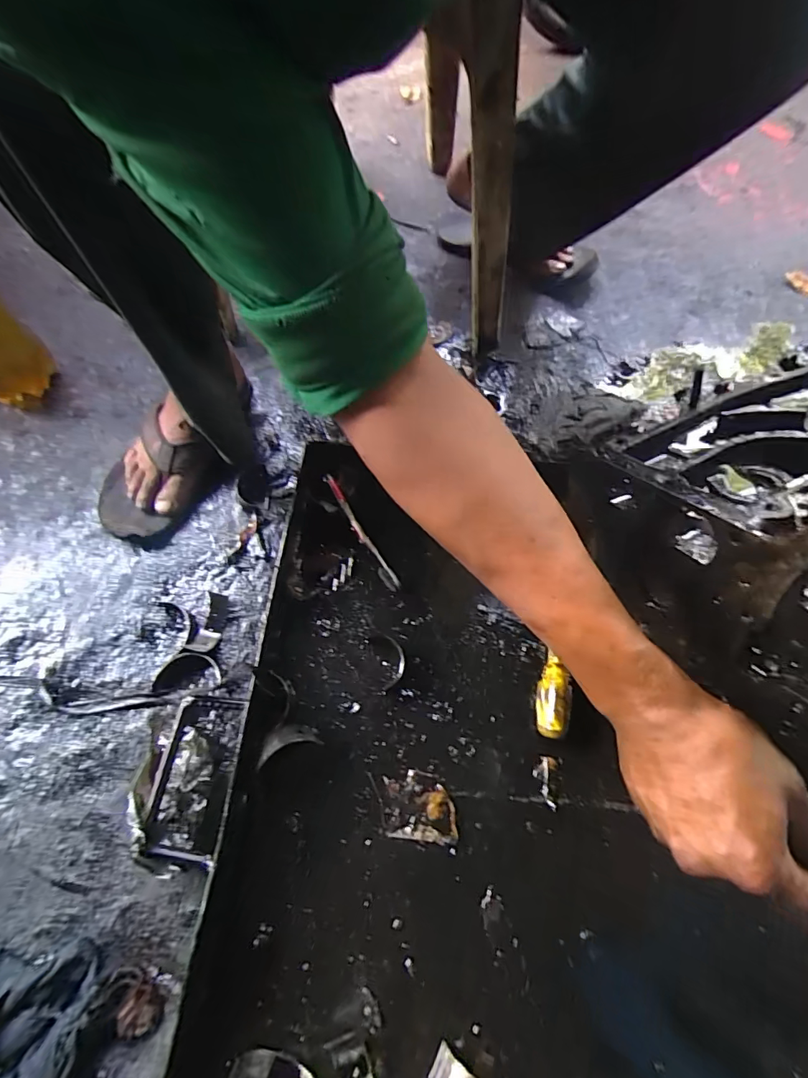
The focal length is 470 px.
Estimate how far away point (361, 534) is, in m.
0.55
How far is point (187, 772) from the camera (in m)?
0.40
